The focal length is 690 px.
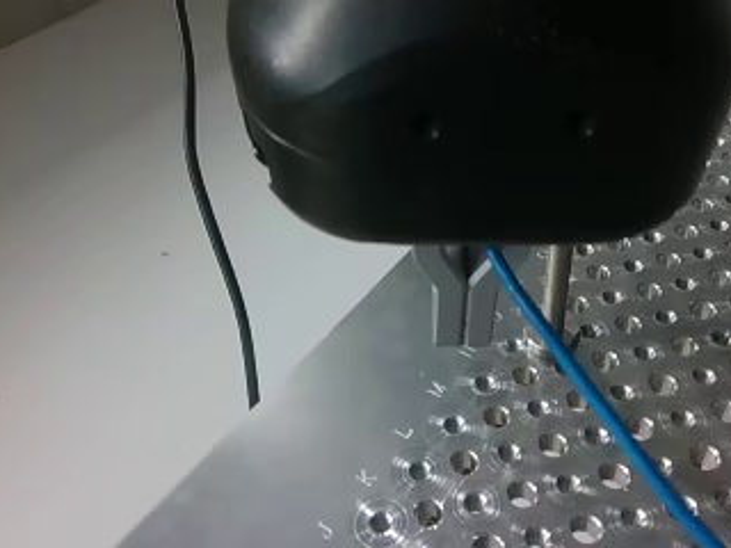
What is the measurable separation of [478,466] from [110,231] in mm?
1398

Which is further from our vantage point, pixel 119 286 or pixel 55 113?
pixel 55 113

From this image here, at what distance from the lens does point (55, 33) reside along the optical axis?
7.547 feet

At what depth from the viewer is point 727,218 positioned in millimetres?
280

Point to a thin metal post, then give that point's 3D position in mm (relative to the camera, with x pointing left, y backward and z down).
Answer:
[556, 284], at (-62, -221, 3)

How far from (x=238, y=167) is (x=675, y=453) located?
4.837ft

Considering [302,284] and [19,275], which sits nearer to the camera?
[302,284]

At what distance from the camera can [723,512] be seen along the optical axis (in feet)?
0.621

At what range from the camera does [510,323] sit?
0.252m

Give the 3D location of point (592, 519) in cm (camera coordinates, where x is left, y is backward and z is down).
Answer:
(-6.5, -19.4, 7.1)

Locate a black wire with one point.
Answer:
(220, 250)

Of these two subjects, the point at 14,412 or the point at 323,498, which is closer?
the point at 323,498

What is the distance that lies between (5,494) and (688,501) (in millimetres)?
1092

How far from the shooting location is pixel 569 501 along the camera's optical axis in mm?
198

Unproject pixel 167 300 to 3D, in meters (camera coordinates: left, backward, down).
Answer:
(0.363, -1.307, 0.049)

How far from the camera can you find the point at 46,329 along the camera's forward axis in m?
1.290

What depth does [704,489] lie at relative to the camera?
0.639ft

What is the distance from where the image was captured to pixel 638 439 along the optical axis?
0.687ft

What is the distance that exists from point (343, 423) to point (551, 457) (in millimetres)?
68

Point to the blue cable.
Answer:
[599,400]
